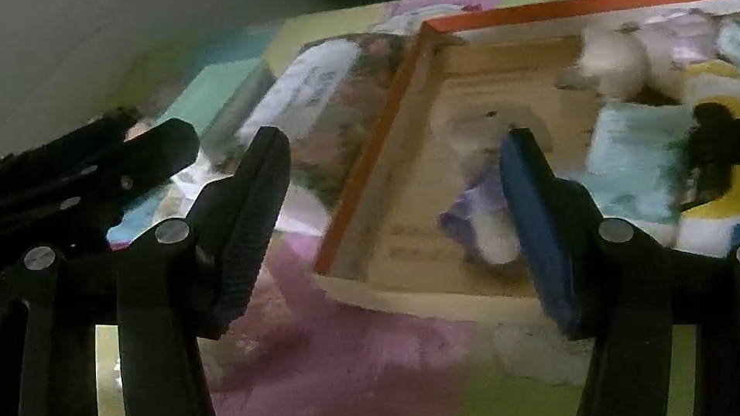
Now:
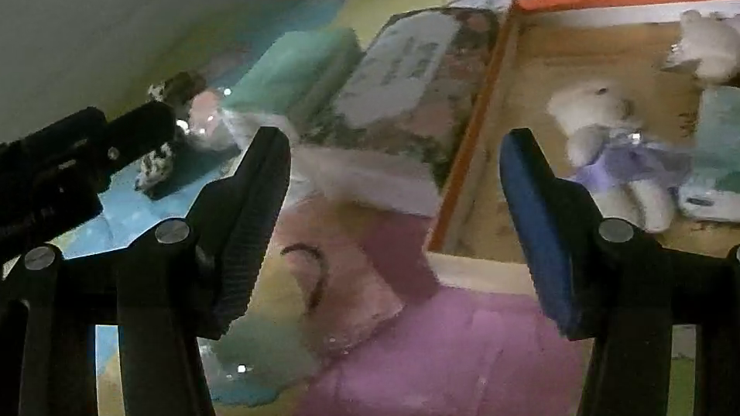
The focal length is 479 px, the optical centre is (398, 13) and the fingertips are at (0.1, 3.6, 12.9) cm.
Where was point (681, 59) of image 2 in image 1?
[580, 76]
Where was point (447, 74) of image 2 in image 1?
[340, 102]
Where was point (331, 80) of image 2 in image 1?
[240, 110]
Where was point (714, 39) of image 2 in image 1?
[618, 53]
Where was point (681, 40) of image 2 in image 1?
[582, 57]
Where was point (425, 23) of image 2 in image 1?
[329, 51]
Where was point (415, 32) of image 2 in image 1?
[319, 61]
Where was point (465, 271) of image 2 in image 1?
[355, 291]
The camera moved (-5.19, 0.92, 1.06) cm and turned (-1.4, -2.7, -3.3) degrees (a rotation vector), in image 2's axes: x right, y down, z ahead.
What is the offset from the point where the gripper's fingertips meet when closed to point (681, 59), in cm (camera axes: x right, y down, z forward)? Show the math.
Same point in image 1: (580, 76)
Lens distortion: too large to triangulate
Depth ≈ 24.6 cm
Right of the camera ≈ 16.7 cm
Down from the camera ≈ 2.7 cm
From the fingertips = (right, down, depth) - fingertips = (16.7, 2.7, 24.6) - (0.1, 3.6, 12.9) = (16.6, -0.9, 11.7) cm
Between the fingers? no
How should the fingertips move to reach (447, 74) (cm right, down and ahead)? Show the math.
Same point in image 1: (340, 102)
Lens distortion: small
Without the rotation = (340, 102) rotated by (1.4, 2.7, 3.3) degrees = (358, 87)
Parallax in x = 358 - 447 = -89 px
Pixels from centre = 358 - 398 = -40 px
Depth = (focal length * move right - pixels from centre * move ahead) / parallax = (479 * (-5.19) - (-40) * 1.06) / (-89) = (-2486.01 - (-42.4)) / (-89) = -2443.61 / (-89) = 27.5 cm
Right of the camera = (x - centre x) * depth / focal length = (447 - 398) * 27.5 / 479 = 2.8 cm
Down from the camera = (y - centre y) * depth / focal length = (74 - 13) * 27.5 / 479 = 3.5 cm
From the fingertips = (right, down, depth) - fingertips = (2.8, 3.5, 27.5) - (0.1, 3.6, 12.9) = (2.7, -0.1, 14.6) cm
Between the fingers? no
